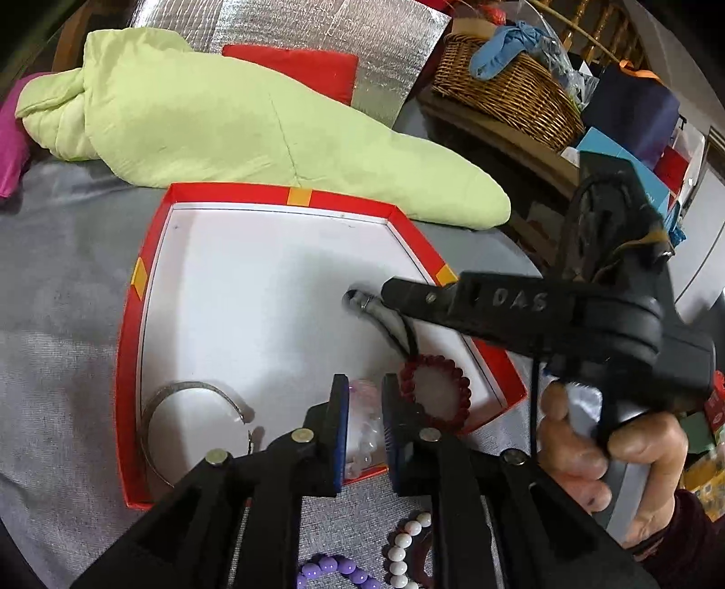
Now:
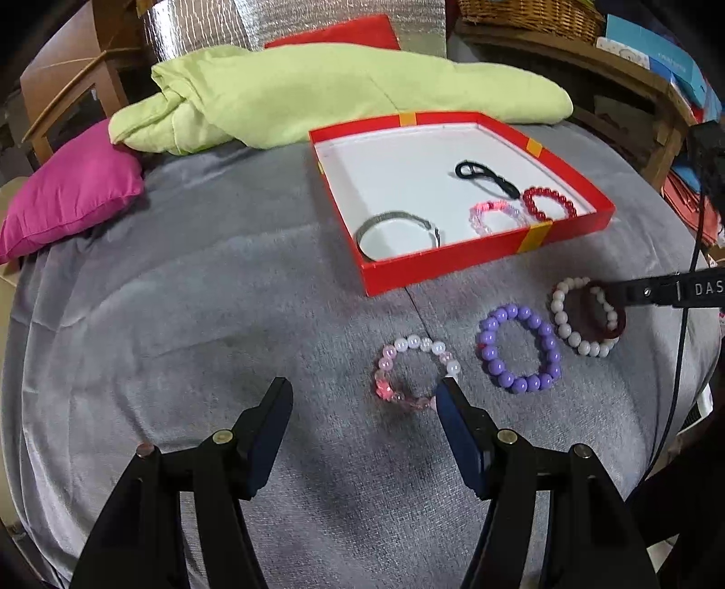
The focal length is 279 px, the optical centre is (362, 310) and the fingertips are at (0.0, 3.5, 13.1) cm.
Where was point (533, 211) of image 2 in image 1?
[407, 402]
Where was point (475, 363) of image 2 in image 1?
out of view
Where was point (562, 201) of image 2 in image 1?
[455, 376]
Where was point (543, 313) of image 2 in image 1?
[375, 564]
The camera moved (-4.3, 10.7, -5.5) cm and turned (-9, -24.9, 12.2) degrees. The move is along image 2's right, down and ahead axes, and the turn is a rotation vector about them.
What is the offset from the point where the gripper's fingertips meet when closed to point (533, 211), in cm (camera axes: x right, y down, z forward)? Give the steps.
In image 1: (407, 402)
Lens distortion: too large to triangulate
Estimated depth ≈ 20.4 cm
Right of the camera ≈ 15.3 cm
Down from the camera ≈ -8.9 cm
Offset = (right, down, depth) − fingertips = (15.3, -8.9, 20.4) − (0.0, 3.5, 13.1) = (15.3, -12.4, 7.3) cm
Would closing now pinch that exact spot? no
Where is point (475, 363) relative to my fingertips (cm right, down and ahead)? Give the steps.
In image 1: out of view, so can't triangulate
Estimated depth ≈ 15.1 cm
Right of the camera ≈ 6.6 cm
Down from the camera ≈ 3.1 cm
Offset = (right, down, depth) − fingertips = (6.6, 3.1, 15.1) − (0.0, 3.5, 13.1) = (6.6, -0.4, 2.0) cm
Would closing now pinch that exact spot? no
